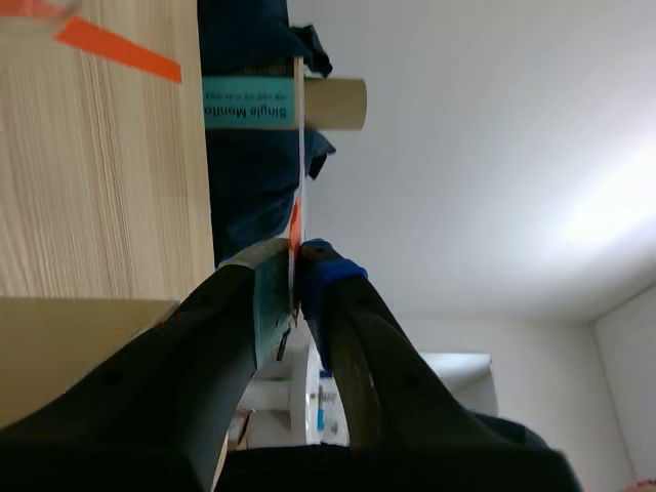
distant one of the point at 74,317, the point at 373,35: the point at 373,35
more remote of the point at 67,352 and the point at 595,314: the point at 595,314
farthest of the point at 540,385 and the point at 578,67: the point at 540,385
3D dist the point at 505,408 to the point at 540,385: 27.8cm
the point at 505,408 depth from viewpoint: 252.0cm
